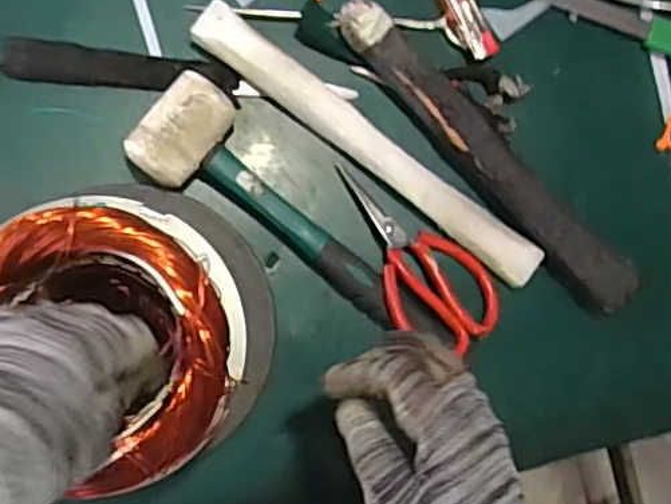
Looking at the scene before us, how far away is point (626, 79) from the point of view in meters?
0.59

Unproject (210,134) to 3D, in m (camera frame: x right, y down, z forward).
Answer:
(-0.083, -0.078, 0.497)

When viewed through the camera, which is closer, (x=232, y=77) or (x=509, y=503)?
(x=509, y=503)

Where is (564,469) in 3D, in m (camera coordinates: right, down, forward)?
(0.416, 0.395, 1.345)

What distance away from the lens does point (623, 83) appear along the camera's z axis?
22.98 inches

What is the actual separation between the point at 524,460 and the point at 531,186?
0.20m

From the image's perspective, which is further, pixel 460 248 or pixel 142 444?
pixel 460 248

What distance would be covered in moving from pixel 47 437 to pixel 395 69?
35.1 cm

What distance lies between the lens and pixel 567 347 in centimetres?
55.2

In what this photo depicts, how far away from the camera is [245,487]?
0.54m

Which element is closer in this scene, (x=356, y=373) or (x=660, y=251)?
(x=356, y=373)

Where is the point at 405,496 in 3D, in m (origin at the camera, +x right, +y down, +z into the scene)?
(0.032, 0.113, 0.343)

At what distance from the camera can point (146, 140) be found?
48.7 cm

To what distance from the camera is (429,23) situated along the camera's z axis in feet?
1.84

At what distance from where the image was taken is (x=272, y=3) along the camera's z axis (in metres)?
0.55

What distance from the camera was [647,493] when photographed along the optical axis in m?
1.43

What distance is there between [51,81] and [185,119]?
0.10 m

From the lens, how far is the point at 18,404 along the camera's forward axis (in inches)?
11.10

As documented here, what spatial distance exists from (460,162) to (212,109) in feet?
0.59

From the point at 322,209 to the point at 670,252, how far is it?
0.27 meters

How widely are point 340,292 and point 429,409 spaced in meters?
0.20
